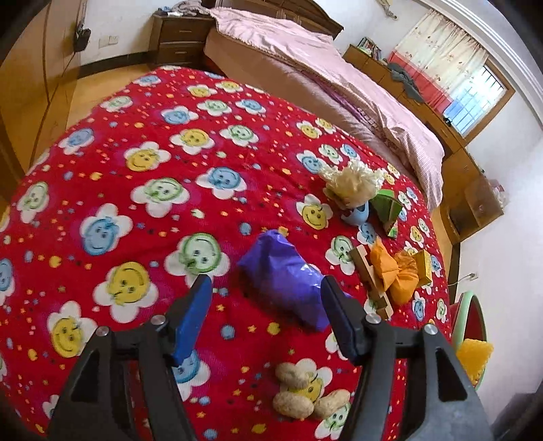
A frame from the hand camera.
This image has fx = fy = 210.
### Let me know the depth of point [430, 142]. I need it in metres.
1.126 metres or so.

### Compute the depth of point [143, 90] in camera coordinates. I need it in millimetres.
Around 193 millimetres.

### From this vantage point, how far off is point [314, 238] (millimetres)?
Around 174 millimetres.

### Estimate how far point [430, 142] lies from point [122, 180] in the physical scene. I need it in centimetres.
Looks like 175.8 centimetres.

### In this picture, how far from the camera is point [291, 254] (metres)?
Approximately 0.131 metres.

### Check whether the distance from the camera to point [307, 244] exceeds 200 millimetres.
no

